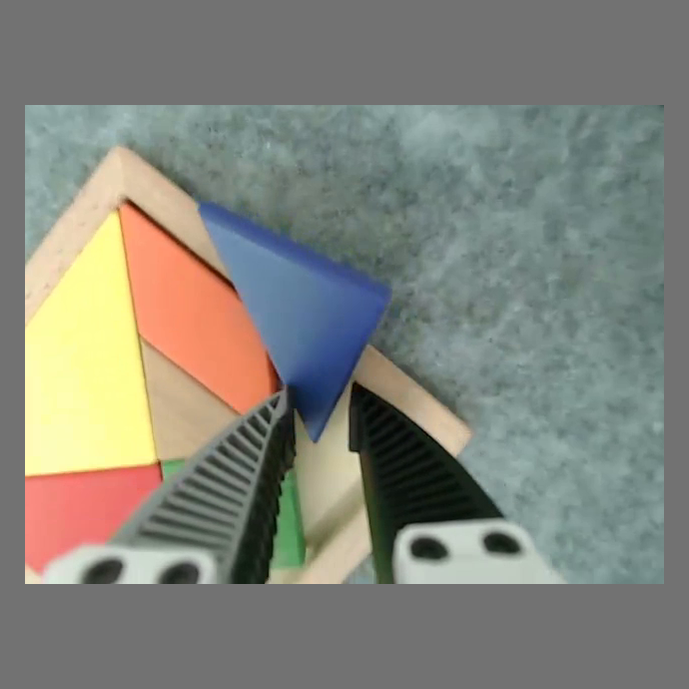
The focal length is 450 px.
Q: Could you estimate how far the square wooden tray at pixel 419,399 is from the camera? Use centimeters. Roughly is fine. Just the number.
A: 12
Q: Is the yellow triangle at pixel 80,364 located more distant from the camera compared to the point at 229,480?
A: Yep.
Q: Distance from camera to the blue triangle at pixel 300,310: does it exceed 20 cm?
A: Nope.
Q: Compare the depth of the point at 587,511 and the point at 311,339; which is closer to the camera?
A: point at 311,339
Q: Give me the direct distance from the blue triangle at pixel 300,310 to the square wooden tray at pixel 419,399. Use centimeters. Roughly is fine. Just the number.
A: 4
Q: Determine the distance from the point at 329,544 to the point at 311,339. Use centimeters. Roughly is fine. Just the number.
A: 6
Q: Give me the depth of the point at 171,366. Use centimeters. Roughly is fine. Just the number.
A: 13
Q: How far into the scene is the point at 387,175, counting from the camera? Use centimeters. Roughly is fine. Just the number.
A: 12
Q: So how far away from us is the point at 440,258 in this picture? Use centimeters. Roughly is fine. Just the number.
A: 12
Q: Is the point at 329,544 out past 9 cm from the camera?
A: Yep.
